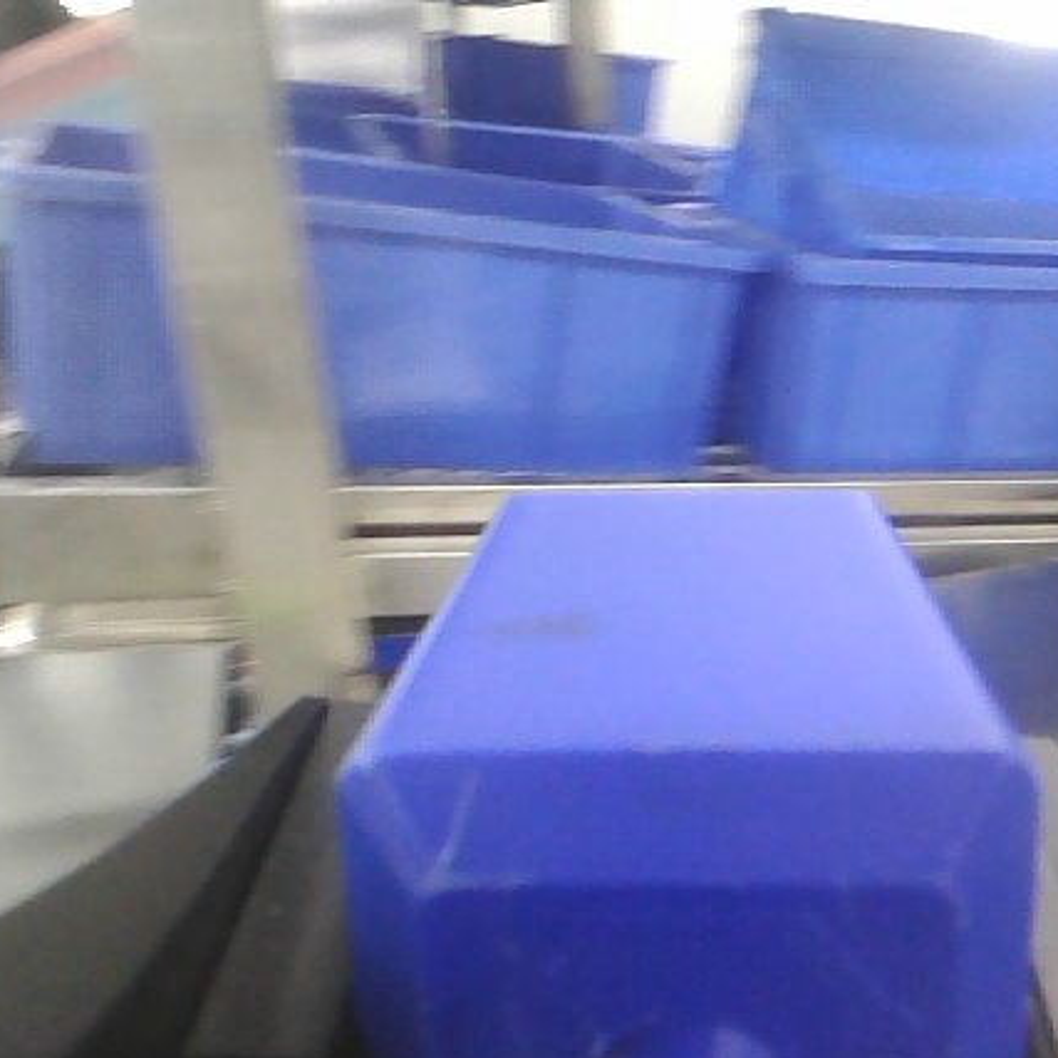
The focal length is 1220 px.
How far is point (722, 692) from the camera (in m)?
0.084
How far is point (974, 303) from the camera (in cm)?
85.1
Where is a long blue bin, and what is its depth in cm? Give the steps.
Pixel: (687, 799)
Opposite edges: (345, 839), (1034, 839)
Size in pixels = 1034 - 345 = 689 px
Physical size ≈ 4.2 cm
Depth = focal length × physical size / size in pixels = 1220 × 4.2 / 689 = 7.4 cm
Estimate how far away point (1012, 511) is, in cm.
88.8
